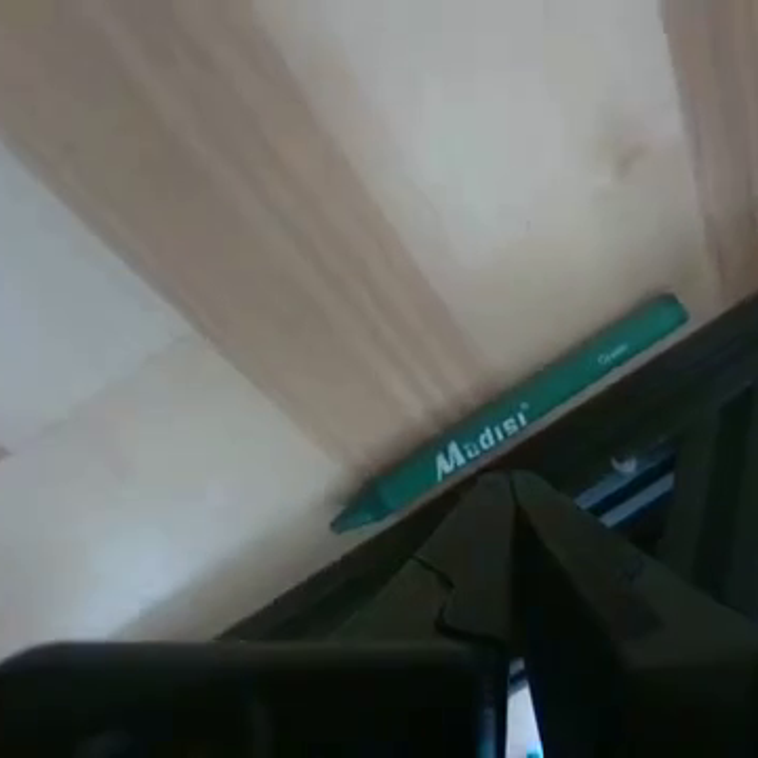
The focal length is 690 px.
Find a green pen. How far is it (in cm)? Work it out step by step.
Pixel: (453, 451)
Edges: (333, 530), (682, 305)
Span in pixels = √((682 - 333)² + (530 - 305)²) = 415 px
Real span ≈ 9.2 cm
Distance = focal length · real span / span in pixels = 690 · 9.2 / 415 = 15.3 cm
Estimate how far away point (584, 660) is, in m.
0.068
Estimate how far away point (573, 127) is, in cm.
11.5
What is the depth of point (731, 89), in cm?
12.1
